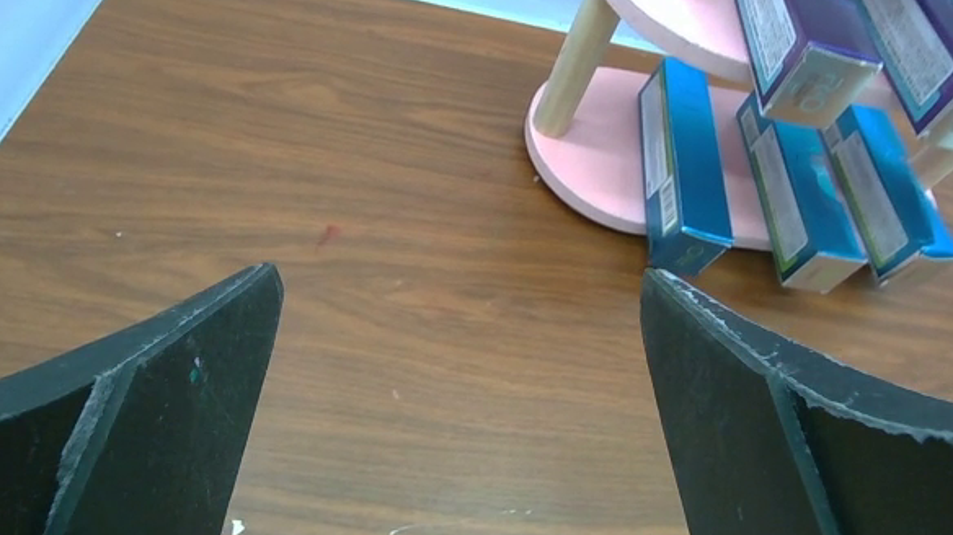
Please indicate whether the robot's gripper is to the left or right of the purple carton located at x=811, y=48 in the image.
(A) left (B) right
A

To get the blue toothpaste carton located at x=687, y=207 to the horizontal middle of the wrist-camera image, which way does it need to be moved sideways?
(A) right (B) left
B

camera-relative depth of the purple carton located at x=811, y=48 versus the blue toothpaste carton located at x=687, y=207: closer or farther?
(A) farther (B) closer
B

